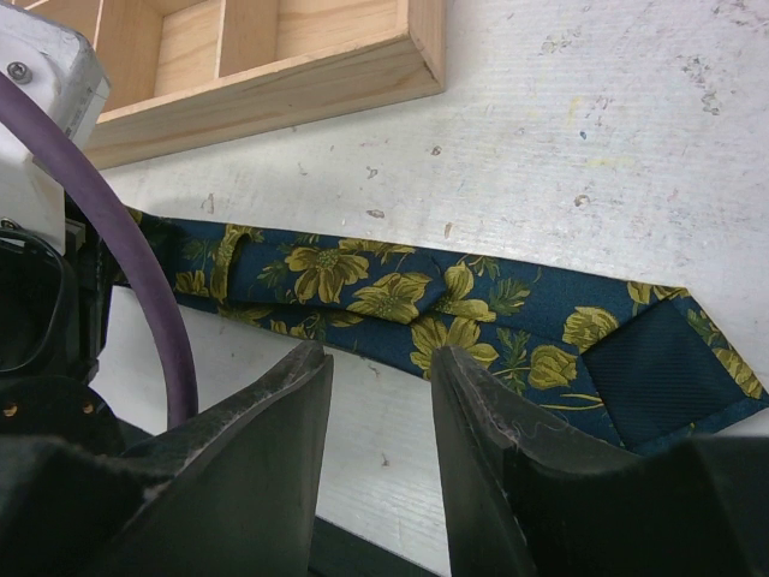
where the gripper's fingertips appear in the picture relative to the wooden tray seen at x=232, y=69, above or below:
below
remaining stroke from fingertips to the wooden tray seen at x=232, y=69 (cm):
19.7
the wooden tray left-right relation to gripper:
left
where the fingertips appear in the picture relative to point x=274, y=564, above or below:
above
